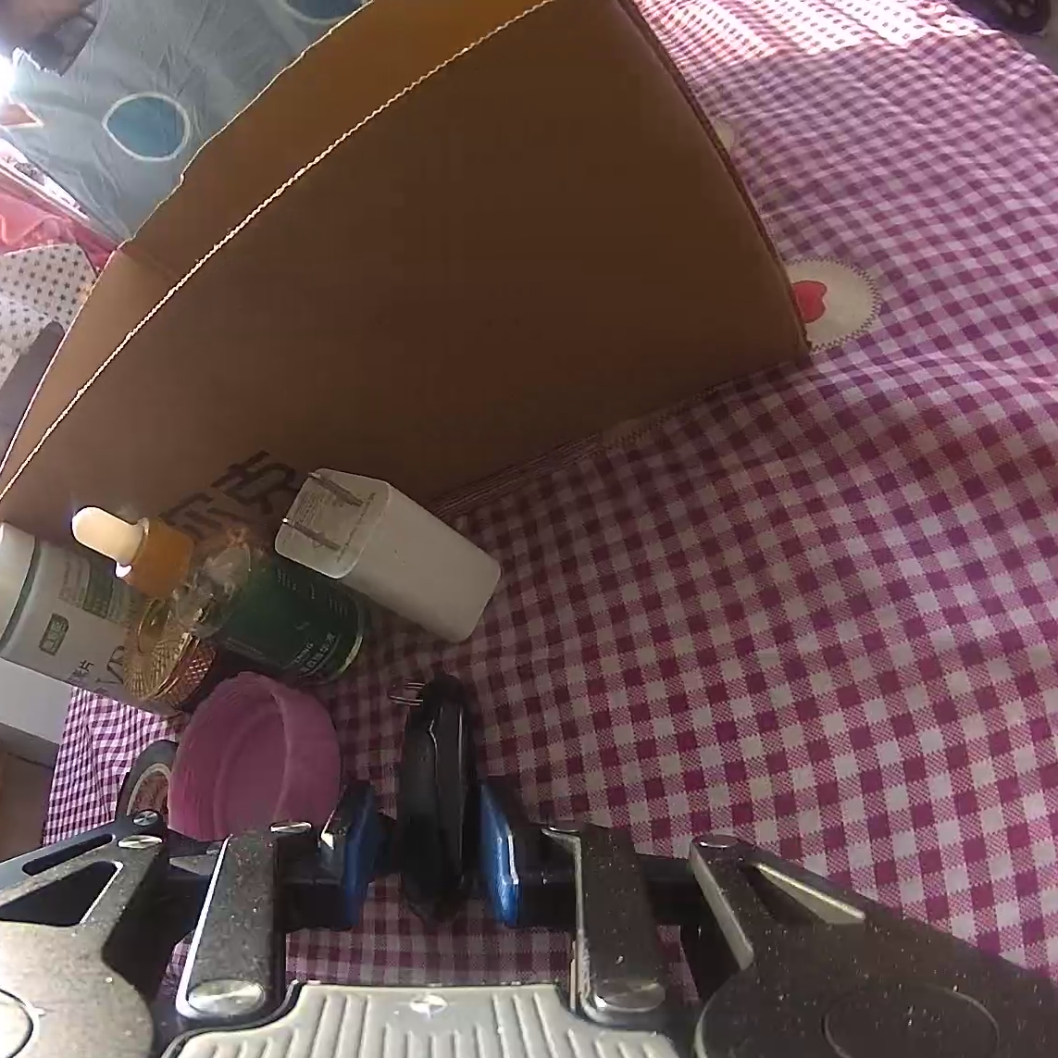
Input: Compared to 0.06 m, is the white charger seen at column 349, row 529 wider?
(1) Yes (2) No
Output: (2) No
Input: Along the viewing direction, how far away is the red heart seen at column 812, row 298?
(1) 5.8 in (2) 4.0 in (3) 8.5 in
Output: (1) 5.8 in
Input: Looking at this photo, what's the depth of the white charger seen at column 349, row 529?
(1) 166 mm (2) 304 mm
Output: (1) 166 mm
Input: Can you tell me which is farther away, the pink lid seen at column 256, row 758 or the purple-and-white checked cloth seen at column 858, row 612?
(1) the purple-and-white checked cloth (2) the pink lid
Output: (2) the pink lid
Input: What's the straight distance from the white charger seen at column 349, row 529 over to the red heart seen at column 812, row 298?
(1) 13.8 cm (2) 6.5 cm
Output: (1) 13.8 cm
